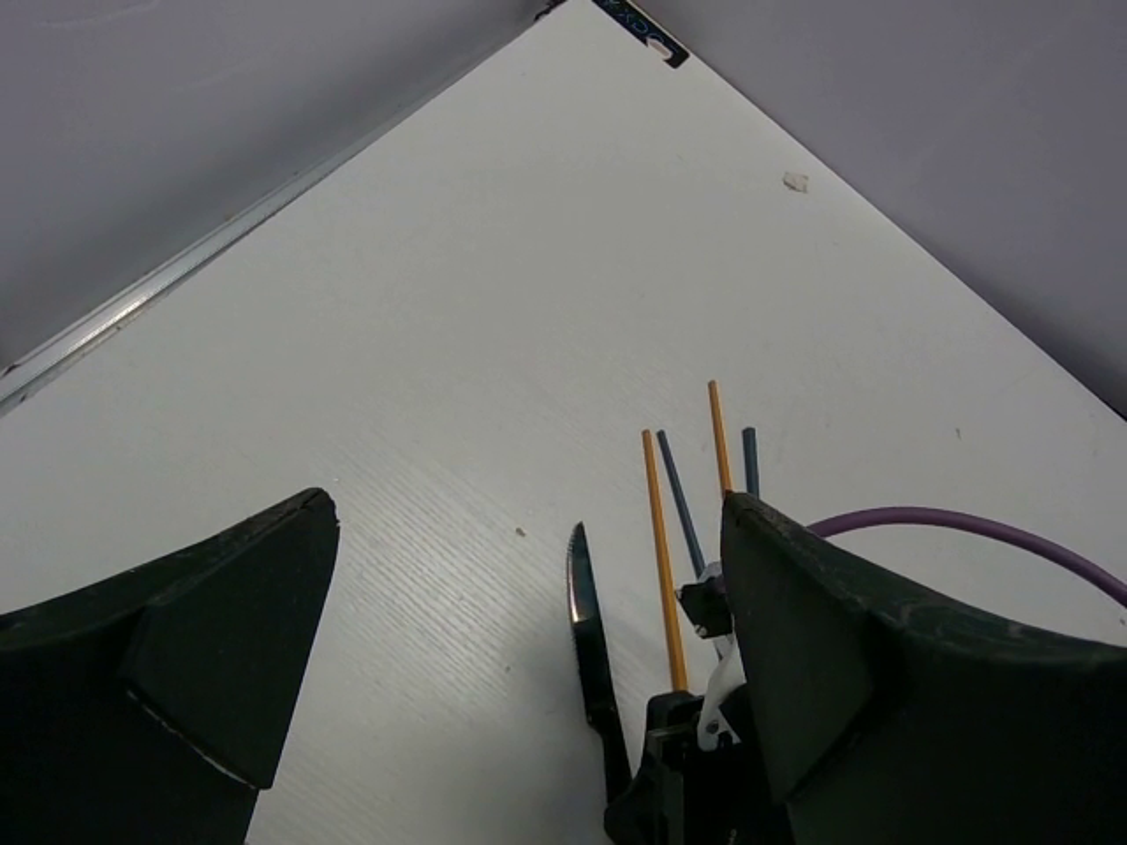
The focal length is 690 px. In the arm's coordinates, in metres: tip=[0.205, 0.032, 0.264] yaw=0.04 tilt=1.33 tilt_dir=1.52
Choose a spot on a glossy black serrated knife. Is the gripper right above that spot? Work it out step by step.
Glossy black serrated knife: pixel (601, 705)
Spot straight below the gripper: (366, 646)
Gap right in the image: about 0.135 m
Gap up in the image: about -0.026 m
Image right, in the arm's axes = (cos(yaw), sin(yaw)) = (cos(0.04), sin(0.04)) = (0.999, 0.040)
Image up, in the arm's axes = (-sin(yaw), cos(yaw)) = (-0.040, 0.999)
Move = gap right * image right + gap up * image up = 0.135 * (0.999, 0.040) + (-0.026) * (-0.040, 0.999) = (0.136, -0.021) m
New position = tip + move = (0.205, 0.032) + (0.136, -0.021) = (0.341, 0.011) m
Length of the move = sqrt(0.136^2 + (-0.021)^2) = 0.138 m
Lined up (within 0.02 m)? 0.138 >= 0.02, so no
